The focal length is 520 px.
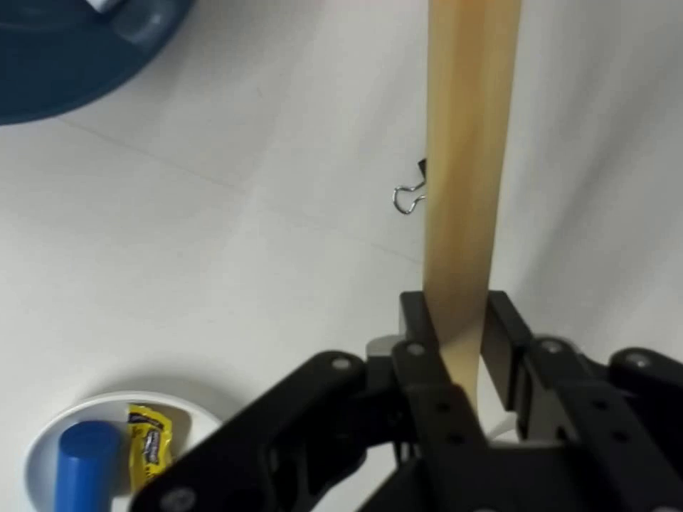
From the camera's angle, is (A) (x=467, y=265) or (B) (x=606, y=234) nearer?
(A) (x=467, y=265)

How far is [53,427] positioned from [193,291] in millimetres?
111

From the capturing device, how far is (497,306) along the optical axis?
152 mm

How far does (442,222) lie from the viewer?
153 mm

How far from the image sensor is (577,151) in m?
0.278

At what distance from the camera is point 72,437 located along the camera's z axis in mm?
288

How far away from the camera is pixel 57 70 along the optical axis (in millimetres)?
208

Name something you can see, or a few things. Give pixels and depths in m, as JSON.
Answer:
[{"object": "bowl", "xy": [11, 78], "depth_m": 0.198}]

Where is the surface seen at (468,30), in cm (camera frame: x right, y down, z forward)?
(3.1, -5.5, 12.7)

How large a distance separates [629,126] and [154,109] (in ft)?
0.798

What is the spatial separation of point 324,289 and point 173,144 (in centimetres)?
10.9

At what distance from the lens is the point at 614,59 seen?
0.260 m

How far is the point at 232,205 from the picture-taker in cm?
26.9

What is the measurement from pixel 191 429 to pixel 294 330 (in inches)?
3.23

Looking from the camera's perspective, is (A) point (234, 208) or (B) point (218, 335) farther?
(B) point (218, 335)

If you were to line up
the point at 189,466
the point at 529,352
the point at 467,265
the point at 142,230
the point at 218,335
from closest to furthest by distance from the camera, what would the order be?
the point at 189,466
the point at 529,352
the point at 467,265
the point at 142,230
the point at 218,335

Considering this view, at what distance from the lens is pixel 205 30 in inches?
9.23

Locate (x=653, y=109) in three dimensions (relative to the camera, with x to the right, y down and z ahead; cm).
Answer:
(16.7, -7.8, 27.3)
